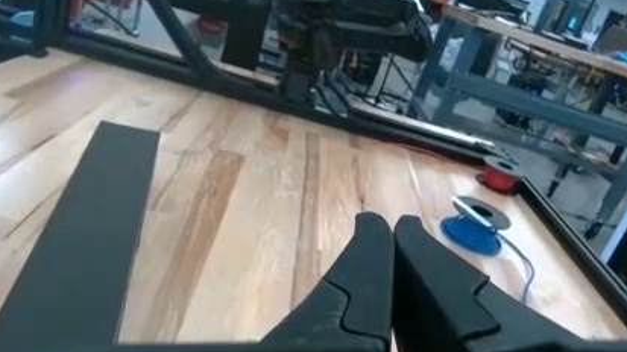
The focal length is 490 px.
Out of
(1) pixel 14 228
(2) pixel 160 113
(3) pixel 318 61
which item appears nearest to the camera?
(1) pixel 14 228

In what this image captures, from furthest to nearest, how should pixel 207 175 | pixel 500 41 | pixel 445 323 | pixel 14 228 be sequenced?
1. pixel 500 41
2. pixel 207 175
3. pixel 14 228
4. pixel 445 323

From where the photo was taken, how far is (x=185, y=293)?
13.08 inches

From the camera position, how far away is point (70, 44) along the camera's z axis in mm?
723

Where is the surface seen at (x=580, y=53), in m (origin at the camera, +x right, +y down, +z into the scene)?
(1.283, -0.586, 2.261)

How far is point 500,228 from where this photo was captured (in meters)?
0.51

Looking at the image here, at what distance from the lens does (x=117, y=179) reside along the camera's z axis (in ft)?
1.18

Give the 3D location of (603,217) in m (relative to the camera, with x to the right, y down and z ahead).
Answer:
(1.592, 0.230, 2.607)

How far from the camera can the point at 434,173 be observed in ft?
2.29

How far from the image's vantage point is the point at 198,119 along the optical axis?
628 mm

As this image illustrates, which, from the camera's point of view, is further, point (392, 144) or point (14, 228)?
point (392, 144)

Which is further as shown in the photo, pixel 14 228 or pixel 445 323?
pixel 14 228

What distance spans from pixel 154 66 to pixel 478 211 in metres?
0.51

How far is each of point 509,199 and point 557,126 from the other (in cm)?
221.7

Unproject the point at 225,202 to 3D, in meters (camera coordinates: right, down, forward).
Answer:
(-0.079, 0.024, 0.454)

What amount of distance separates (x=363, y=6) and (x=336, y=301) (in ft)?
2.29

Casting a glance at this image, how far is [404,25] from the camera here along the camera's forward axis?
79.1 centimetres

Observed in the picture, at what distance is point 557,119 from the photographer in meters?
2.56

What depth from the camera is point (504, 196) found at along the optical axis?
706mm

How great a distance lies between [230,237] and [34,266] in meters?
0.16

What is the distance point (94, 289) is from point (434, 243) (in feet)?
0.72

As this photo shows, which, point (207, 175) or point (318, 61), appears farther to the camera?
point (318, 61)

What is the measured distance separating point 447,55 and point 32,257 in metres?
2.70
